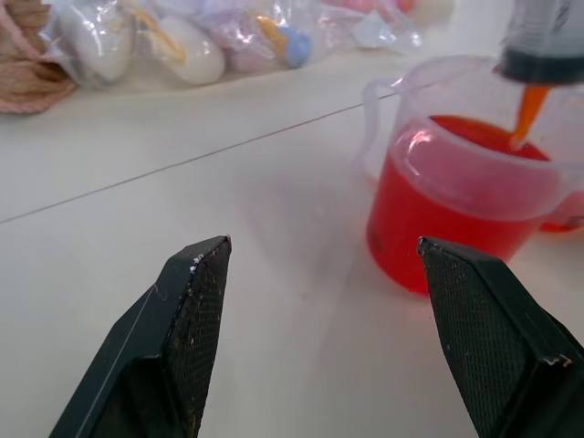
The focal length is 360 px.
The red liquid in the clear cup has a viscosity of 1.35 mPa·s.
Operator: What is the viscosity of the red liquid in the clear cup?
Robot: Its viscosity is 1.35 mPa·s.
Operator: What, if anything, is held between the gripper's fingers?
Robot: Nothing
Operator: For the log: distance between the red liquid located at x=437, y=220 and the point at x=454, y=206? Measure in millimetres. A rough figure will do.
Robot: 12 millimetres
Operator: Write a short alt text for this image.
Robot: A robot gripper over a white table near a clear cup of red liquid.
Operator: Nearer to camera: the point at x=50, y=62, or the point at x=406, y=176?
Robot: The point at x=406, y=176
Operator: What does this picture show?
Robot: Two dark gripper fingers reach over a white surface toward a clear cup of red liquid, with an orange stream going into it from above and bagged items behind.
